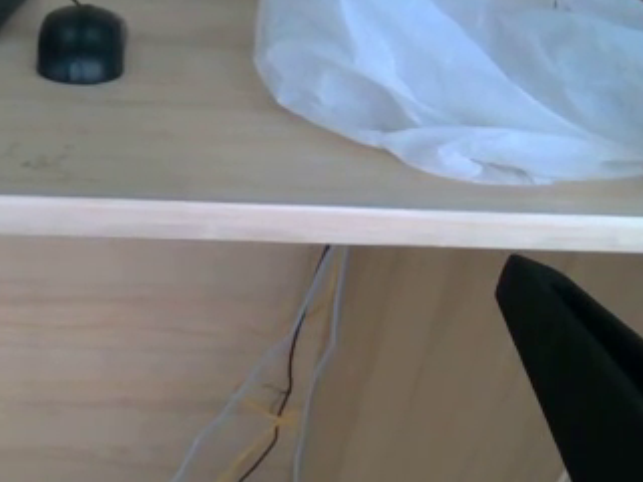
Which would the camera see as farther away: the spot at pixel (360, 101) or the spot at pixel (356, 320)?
The spot at pixel (356, 320)

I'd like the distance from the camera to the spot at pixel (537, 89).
31.3 cm

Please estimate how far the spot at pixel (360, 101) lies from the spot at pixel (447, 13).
5.4 cm

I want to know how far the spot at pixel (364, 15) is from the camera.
33.2 cm

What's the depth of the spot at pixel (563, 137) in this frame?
32.1 cm

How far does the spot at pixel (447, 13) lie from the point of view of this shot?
33.0 cm

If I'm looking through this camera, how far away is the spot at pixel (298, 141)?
34.3 cm

